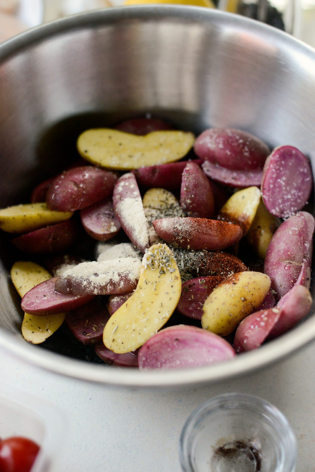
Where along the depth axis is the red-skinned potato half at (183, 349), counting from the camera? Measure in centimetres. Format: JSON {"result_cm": 30.0}
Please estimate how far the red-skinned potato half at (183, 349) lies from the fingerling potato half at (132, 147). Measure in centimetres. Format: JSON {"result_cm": 16.3}
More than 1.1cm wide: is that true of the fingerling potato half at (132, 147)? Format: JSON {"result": true}
